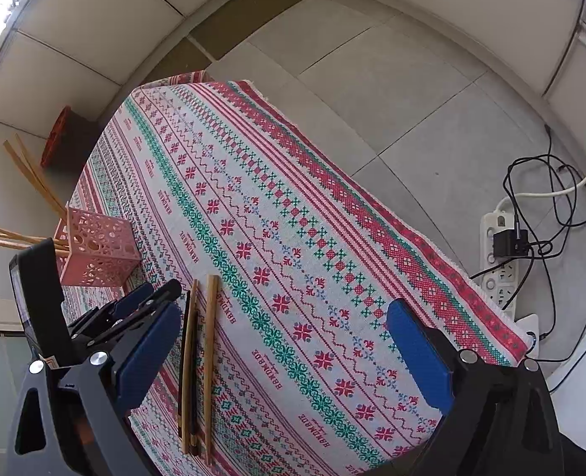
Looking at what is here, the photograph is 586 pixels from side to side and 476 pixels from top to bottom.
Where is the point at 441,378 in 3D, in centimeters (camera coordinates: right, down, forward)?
(4.8, 4.5, 6.4)

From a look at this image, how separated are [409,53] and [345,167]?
34.1cm

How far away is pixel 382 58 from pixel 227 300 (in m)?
0.595

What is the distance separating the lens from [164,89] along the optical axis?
1.080 feet

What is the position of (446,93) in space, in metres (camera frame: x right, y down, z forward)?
(0.323, -0.295, 0.405)

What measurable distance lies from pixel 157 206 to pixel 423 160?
441mm

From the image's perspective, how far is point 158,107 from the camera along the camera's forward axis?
33.1 centimetres

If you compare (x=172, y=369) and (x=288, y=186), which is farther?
(x=172, y=369)

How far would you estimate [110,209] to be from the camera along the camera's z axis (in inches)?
13.40

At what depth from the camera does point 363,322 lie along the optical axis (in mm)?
179

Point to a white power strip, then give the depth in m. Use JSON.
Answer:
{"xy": [503, 265], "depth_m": 0.318}

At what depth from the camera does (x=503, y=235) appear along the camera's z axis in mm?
283

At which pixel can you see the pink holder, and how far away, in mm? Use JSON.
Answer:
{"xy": [98, 255], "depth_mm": 228}

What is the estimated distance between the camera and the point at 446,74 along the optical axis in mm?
406

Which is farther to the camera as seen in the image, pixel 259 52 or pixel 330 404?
pixel 259 52

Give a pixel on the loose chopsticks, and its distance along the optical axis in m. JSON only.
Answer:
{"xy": [209, 353], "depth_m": 0.226}

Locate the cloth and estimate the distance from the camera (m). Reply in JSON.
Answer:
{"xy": [289, 248], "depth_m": 0.210}

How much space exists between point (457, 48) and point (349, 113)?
0.346m

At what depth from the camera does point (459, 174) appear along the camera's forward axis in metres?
0.389

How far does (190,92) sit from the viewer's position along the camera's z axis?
0.996 feet
